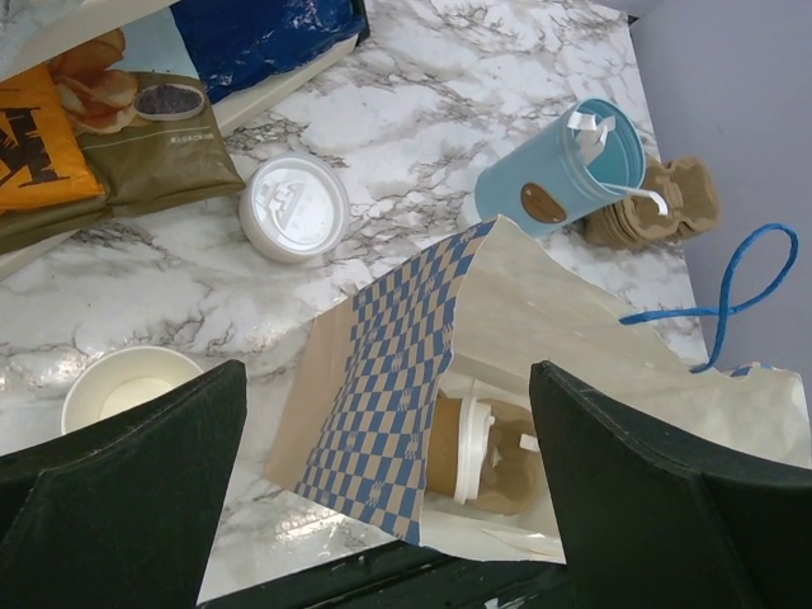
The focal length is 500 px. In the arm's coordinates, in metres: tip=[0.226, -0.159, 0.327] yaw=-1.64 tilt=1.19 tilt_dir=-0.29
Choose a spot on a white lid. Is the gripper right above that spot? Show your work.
White lid: at (294, 208)
Spot straight below the gripper: (224, 418)
Gap right in the image ≈ 0.039 m
Gap up in the image ≈ 0.182 m
Image right, in the arm's axes = (cos(yaw), sin(yaw)) = (cos(-1.64), sin(-1.64)) = (-0.069, -0.998)
Image up, in the arm's axes = (-sin(yaw), cos(yaw)) = (0.998, -0.069)
Move = gap right * image right + gap up * image up = 0.039 * (-0.069, -0.998) + 0.182 * (0.998, -0.069) = (0.179, -0.051) m
Goal = tip + move = (0.226, -0.159) + (0.179, -0.051) = (0.405, -0.210) m
Length of the move = sqrt(0.179^2 + (-0.051)^2) = 0.186 m
Lined up (within 0.02 m)? 0.186 >= 0.02, so no
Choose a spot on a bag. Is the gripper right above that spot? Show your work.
Bag: at (43, 168)
Spot straight below the gripper: (224, 418)
Gap right in the image ≈ -0.140 m
Gap up in the image ≈ 0.157 m
Image right, in the arm's axes = (cos(yaw), sin(yaw)) = (cos(-1.64), sin(-1.64)) = (-0.069, -0.998)
Image up, in the arm's axes = (-sin(yaw), cos(yaw)) = (0.998, -0.069)
Move = gap right * image right + gap up * image up = -0.140 * (-0.069, -0.998) + 0.157 * (0.998, -0.069) = (0.166, 0.129) m
Goal = tip + move = (0.226, -0.159) + (0.166, 0.129) = (0.392, -0.030) m
Length of the move = sqrt(0.166^2 + 0.129^2) = 0.210 m
Lined up (within 0.02 m)? 0.210 >= 0.02, so no
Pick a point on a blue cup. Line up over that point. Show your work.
Blue cup: at (542, 184)
Spot straight below the gripper: (224, 418)
Gap right in the image ≈ 0.273 m
Gap up in the image ≈ 0.232 m
Image right, in the arm's axes = (cos(yaw), sin(yaw)) = (cos(-1.64), sin(-1.64)) = (-0.069, -0.998)
Image up, in the arm's axes = (-sin(yaw), cos(yaw)) = (0.998, -0.069)
Move = gap right * image right + gap up * image up = 0.273 * (-0.069, -0.998) + 0.232 * (0.998, -0.069) = (0.213, -0.288) m
Goal = tip + move = (0.226, -0.159) + (0.213, -0.288) = (0.439, -0.447) m
Length of the move = sqrt(0.213^2 + (-0.288)^2) = 0.358 m
Lined up to begin with (within 0.02 m)? 0.358 >= 0.02, so no
